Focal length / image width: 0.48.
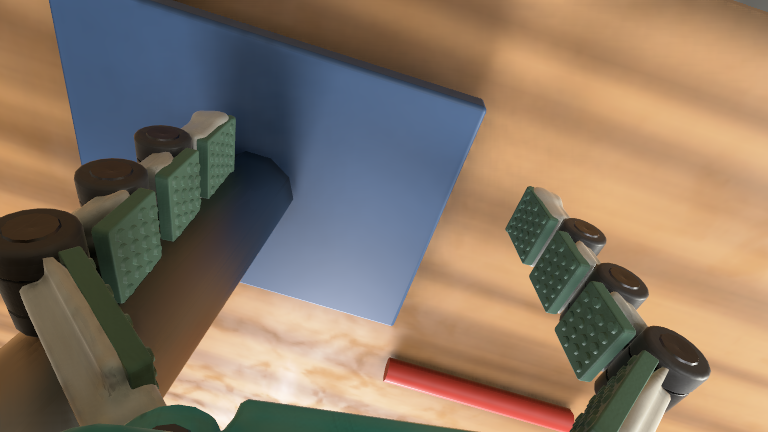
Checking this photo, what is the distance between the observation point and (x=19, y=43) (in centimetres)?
17.3

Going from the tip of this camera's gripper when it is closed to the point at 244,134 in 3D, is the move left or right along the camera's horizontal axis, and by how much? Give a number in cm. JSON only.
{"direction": "left", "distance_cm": 5.8}

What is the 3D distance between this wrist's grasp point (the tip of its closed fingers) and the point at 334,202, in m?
0.033

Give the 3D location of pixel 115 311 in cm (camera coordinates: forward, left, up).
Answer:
(6.3, 4.5, -1.6)

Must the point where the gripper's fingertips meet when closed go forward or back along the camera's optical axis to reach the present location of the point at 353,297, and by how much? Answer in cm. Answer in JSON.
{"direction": "forward", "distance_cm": 5.4}

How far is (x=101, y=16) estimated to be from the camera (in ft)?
0.464

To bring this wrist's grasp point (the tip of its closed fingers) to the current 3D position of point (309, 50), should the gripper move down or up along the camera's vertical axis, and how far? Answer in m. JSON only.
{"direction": "up", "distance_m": 0.047}

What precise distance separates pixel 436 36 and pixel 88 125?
156 mm

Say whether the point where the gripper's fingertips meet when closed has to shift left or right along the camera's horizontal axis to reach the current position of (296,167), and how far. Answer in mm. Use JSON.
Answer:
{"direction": "left", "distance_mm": 38}

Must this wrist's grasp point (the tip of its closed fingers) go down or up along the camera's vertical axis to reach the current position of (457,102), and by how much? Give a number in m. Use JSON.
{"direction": "up", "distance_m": 0.028}

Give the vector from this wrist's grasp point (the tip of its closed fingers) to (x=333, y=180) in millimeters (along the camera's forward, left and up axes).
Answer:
(17, 22, 1)

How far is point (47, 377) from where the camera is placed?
7.4 cm

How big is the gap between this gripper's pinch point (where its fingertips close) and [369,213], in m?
0.029

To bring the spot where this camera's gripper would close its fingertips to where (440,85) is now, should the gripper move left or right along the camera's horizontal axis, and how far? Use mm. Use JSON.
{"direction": "right", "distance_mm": 25}

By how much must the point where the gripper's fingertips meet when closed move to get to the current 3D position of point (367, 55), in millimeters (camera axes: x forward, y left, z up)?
(8, 6, 52)

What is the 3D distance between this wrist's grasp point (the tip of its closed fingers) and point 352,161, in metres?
0.019

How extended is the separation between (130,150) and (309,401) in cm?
22.7

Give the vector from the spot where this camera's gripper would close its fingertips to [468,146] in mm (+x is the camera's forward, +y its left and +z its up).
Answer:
(2, -34, 13)

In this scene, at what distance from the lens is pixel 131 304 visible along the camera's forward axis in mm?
91

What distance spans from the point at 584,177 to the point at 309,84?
0.128m
